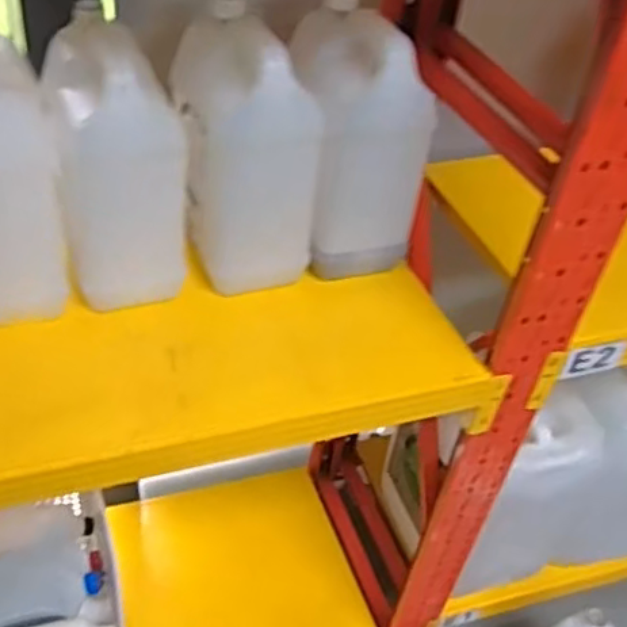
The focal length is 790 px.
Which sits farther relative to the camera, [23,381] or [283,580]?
[283,580]

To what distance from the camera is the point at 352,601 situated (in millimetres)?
1420

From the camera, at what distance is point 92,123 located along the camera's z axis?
76.0 cm

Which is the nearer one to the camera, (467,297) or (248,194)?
(248,194)

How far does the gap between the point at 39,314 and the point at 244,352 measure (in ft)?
0.79

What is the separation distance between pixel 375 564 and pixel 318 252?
74.6cm

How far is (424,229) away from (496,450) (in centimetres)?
35.3

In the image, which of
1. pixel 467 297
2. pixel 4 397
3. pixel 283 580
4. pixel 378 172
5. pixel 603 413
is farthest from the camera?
pixel 467 297

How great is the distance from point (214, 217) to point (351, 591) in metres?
0.83

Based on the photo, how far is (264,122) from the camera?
837 mm

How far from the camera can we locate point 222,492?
1.61 meters

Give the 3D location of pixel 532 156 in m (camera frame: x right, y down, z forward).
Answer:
(0.244, -0.176, 0.941)

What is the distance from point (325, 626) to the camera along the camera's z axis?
4.535 feet

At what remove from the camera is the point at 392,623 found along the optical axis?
132.8 cm

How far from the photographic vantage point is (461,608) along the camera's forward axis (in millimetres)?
1436

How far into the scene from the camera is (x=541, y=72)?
4.428 ft

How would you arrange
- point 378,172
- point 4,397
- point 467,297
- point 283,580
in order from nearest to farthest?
point 4,397
point 378,172
point 283,580
point 467,297

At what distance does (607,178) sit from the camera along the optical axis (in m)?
0.77

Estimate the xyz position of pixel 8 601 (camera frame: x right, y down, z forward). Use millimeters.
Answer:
(-500, 474, 1238)

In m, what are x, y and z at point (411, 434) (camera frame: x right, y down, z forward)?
(0.169, 0.215, 1.424)

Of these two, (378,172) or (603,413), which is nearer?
(378,172)

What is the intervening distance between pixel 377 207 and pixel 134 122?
12.13 inches

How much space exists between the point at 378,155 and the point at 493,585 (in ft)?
2.89
